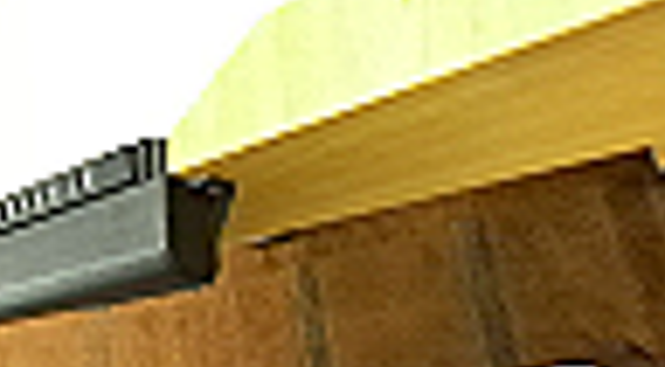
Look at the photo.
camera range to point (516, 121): 278 millimeters.
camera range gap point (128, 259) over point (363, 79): 62 millimeters.
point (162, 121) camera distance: 325 millimeters.
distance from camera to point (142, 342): 1395 millimeters.
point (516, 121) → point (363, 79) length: 72 millimeters.
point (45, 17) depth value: 421 millimeters.
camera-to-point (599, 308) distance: 904 millimeters.
